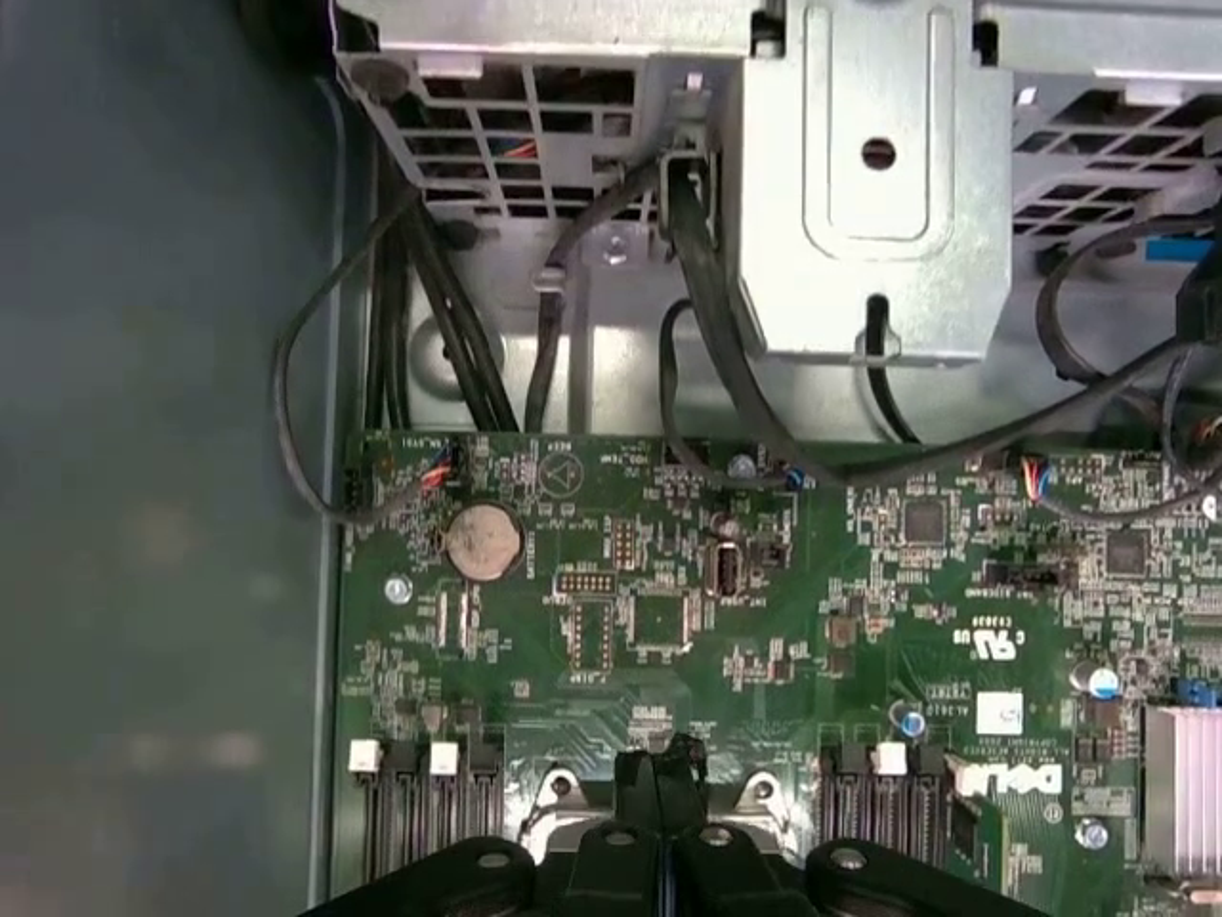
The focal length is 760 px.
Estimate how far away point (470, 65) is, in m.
0.139
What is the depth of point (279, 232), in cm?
17.2
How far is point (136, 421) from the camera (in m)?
0.122
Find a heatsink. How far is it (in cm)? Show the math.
Location: (1180, 734)
Opposite edges: (1182, 709), (1182, 877)
Apparent span = 877 - 709 = 168 px
Actual span: about 4.5 cm
Distance = focal length * actual span / apparent span = 760 * 4.5 / 168 = 20.4 cm
